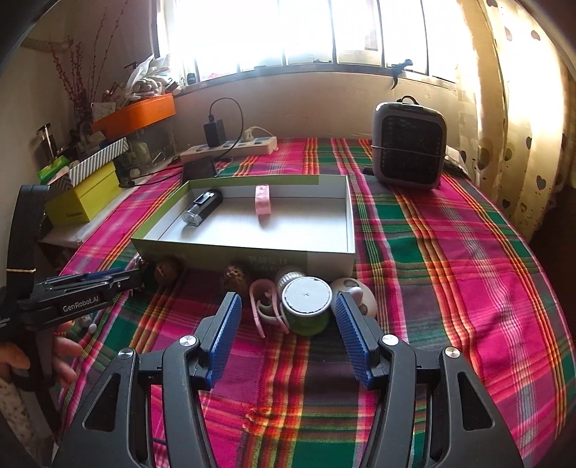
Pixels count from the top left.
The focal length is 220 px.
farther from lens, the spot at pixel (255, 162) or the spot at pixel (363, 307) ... spot at pixel (255, 162)
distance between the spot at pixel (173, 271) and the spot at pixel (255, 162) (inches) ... 12.4
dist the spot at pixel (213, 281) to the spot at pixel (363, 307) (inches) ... 5.5
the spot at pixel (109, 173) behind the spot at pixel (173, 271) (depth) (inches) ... 8.3
